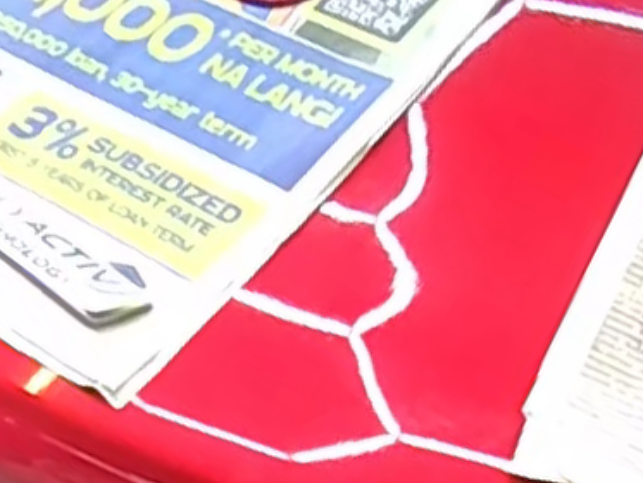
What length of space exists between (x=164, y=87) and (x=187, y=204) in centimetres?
7.1

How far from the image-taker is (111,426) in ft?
1.138

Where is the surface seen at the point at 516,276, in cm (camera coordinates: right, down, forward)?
(6.8, 1.2, 38.7)

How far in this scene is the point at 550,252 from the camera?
0.396 meters

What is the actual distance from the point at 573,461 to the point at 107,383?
14.9cm

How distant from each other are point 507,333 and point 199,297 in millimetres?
107

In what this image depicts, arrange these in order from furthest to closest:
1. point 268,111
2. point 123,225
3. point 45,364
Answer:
point 268,111 → point 123,225 → point 45,364

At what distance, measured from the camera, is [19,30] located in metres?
0.492

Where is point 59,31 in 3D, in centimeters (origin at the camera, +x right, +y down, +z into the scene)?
(-12.0, -9.6, 49.2)

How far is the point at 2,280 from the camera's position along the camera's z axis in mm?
387

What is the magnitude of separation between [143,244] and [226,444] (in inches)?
3.80

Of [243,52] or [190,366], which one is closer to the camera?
[190,366]

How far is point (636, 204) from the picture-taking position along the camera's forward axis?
1.355 feet

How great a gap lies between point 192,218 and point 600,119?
0.548 ft

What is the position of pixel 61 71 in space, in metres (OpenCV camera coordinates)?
(-0.115, -0.075, 0.474)

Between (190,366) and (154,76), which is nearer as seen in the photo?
(190,366)

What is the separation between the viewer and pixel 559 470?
33.4cm

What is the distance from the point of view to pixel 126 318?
1.230ft

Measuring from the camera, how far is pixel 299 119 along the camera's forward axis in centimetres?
44.8

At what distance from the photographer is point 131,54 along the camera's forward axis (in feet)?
1.572

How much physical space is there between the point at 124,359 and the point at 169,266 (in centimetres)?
4.6

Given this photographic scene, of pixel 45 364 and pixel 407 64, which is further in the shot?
pixel 407 64

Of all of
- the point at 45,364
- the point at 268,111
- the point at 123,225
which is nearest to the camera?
the point at 45,364
